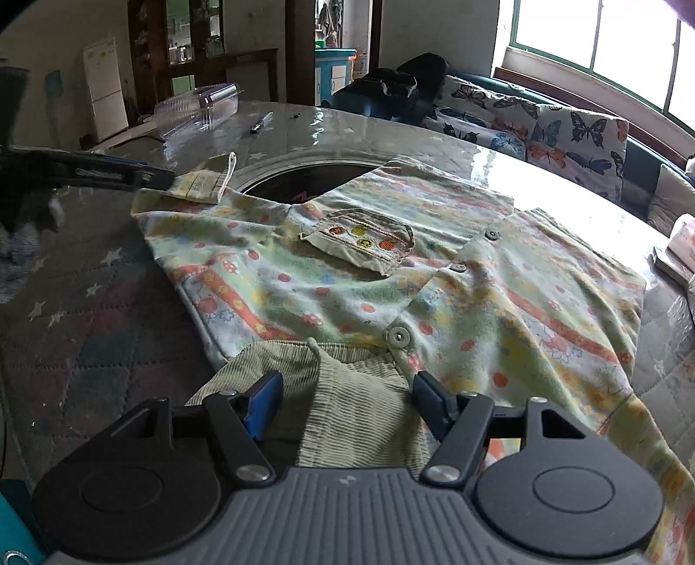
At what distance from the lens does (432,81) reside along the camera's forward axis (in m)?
1.47

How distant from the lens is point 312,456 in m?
0.11

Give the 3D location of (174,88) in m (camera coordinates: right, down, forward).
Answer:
(-2.253, -2.769, 3.049)

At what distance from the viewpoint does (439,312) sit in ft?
0.64

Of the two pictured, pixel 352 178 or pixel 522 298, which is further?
pixel 352 178

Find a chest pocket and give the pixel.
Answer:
(361,244)

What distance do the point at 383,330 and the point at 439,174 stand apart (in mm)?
262

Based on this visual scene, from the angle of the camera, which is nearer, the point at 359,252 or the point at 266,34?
the point at 359,252

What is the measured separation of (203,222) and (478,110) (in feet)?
5.67

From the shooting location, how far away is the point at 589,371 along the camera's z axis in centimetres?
16.5

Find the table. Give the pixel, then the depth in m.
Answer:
(87, 304), 0.199 m

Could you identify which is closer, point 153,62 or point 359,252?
point 359,252

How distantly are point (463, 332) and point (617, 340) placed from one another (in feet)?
0.45

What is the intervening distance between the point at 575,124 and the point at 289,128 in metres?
1.58

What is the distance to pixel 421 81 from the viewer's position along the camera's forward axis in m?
1.49

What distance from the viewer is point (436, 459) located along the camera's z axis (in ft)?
0.20

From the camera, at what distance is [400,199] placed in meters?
0.32

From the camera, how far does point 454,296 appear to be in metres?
0.20

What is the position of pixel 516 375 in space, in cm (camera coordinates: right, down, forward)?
(9.6, 4.2, 16.3)
